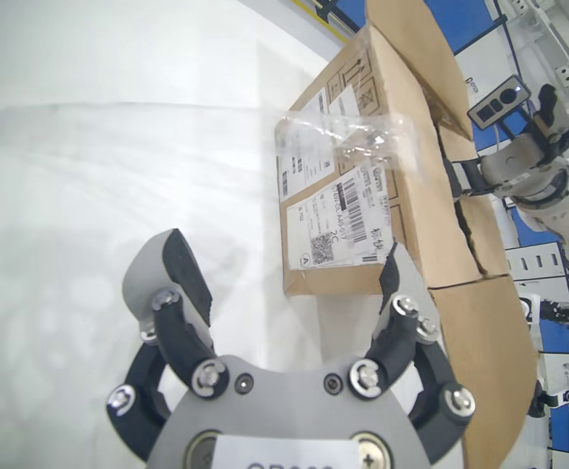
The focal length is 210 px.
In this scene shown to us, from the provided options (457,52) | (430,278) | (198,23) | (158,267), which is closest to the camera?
(158,267)

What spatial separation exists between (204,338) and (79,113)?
0.729 ft

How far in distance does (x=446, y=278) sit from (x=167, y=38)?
0.37 metres

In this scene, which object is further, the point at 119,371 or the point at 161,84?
the point at 161,84

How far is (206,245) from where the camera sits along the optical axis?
0.673ft

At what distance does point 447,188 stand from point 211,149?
0.24m

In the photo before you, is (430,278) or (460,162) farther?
(460,162)

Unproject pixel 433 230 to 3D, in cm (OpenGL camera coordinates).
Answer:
(10.0, 0.3, -14.6)

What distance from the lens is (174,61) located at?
22.9 cm

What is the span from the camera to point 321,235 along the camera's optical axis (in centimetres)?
19.2

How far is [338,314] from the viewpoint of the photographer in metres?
0.28

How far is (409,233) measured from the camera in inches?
5.30

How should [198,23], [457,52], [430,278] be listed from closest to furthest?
1. [430,278]
2. [198,23]
3. [457,52]

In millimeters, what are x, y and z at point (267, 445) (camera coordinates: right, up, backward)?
(-5, -48, -46)

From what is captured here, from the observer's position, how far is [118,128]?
0.602 feet

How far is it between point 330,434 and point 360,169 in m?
0.16

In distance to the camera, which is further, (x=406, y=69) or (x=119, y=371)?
(x=406, y=69)

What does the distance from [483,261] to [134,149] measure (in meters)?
0.40

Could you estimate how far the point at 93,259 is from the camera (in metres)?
0.15

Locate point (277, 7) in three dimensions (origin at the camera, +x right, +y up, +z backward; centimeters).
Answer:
(-9.3, 162.5, -141.7)

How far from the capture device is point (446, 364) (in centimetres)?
7.1

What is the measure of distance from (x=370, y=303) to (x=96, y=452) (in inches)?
12.64

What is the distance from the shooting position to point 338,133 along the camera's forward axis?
0.597 ft
